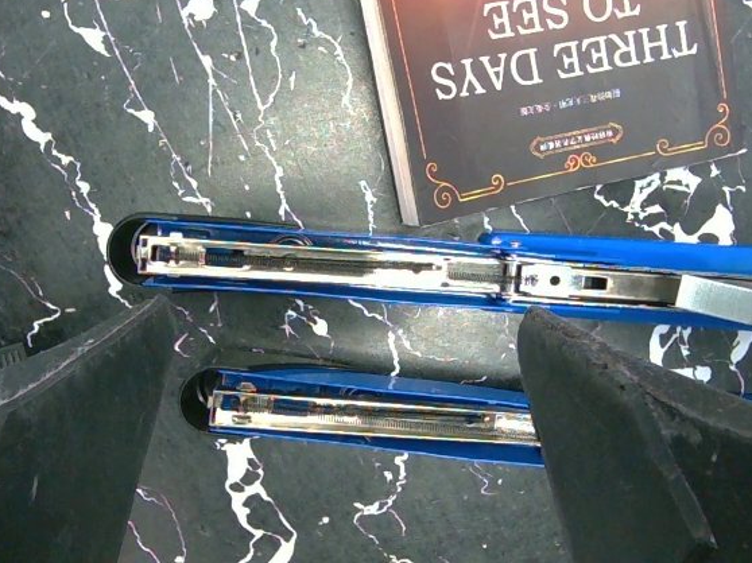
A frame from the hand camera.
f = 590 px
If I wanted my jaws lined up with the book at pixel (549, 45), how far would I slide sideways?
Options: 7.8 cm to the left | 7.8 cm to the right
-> 7.8 cm to the right
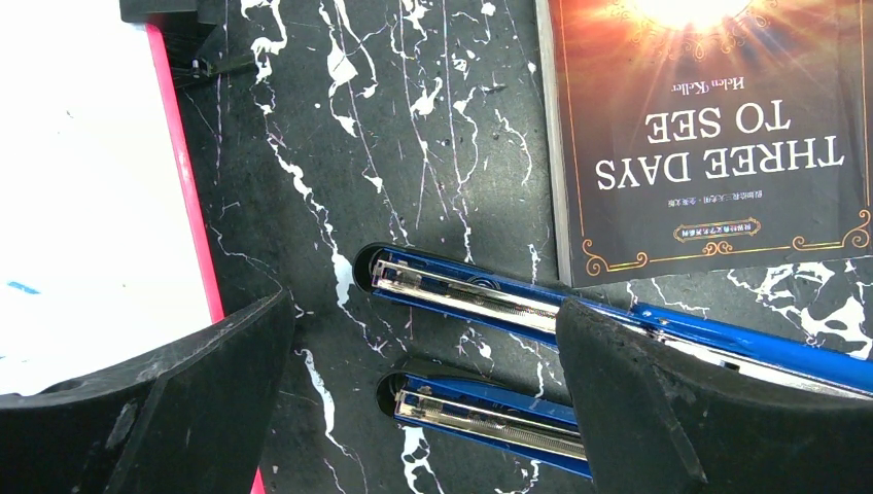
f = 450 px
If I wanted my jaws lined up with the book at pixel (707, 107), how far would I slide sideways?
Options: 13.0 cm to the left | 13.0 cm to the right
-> 13.0 cm to the right
